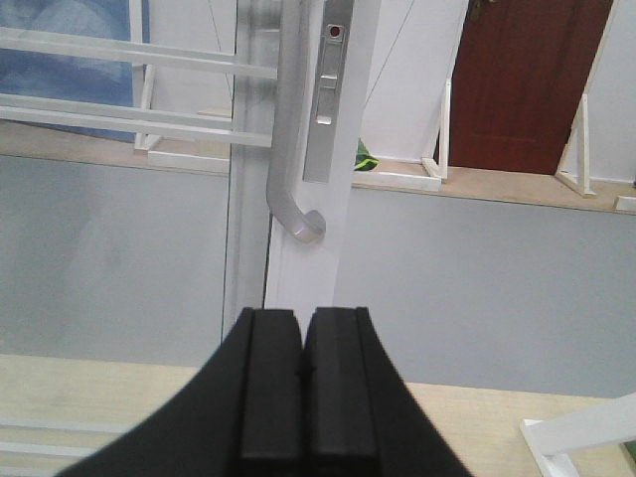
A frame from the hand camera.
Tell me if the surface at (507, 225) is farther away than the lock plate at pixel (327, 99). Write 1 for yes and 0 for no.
1
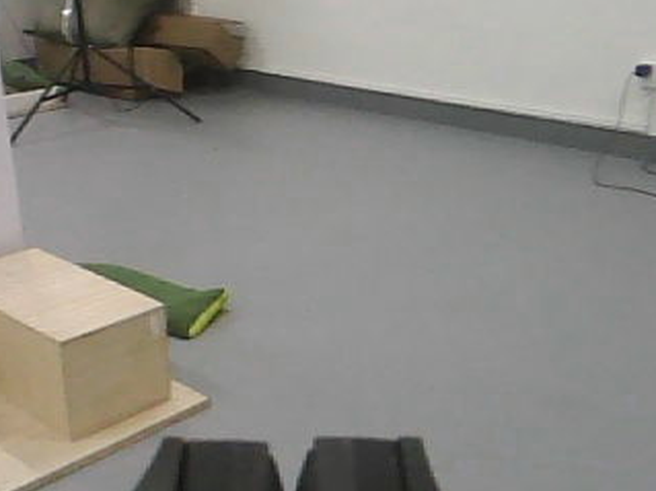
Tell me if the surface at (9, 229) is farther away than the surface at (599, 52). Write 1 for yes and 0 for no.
0
